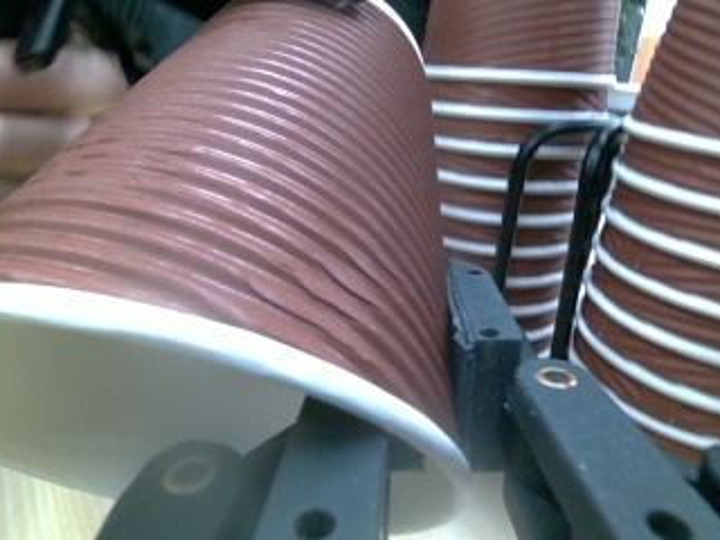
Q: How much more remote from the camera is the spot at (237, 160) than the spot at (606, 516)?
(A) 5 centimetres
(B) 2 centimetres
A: B
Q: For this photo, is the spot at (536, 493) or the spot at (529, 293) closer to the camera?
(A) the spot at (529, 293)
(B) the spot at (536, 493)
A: B
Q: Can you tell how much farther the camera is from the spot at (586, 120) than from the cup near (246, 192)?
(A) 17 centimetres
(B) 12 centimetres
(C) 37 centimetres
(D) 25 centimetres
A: B
